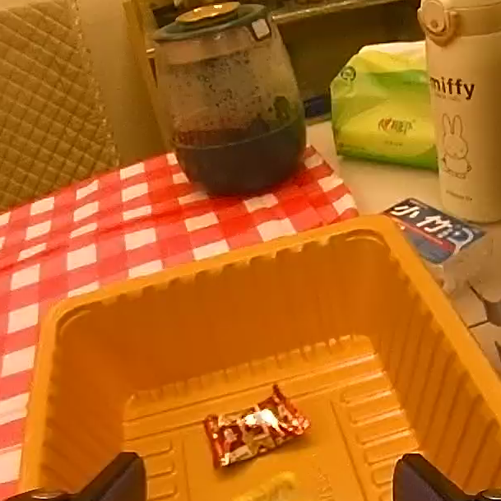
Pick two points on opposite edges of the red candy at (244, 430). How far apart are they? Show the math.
Physical size ≈ 5.0 cm
Endpoints: (211, 446), (296, 407)
Size in the image = √((296 − 211)² + (446 − 407)²) = 94 px
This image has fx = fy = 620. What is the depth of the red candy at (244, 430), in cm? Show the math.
Depth = focal length × physical size ÷ size in the image = 620 × 5.0 ÷ 94 = 33.0 cm
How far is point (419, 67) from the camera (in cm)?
50.0
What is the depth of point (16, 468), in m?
0.347
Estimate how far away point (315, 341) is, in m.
0.377
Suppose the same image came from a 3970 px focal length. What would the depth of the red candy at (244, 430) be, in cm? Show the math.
Depth = focal length × physical size ÷ size in the image = 3970 × 5.0 ÷ 94 = 211.2 cm
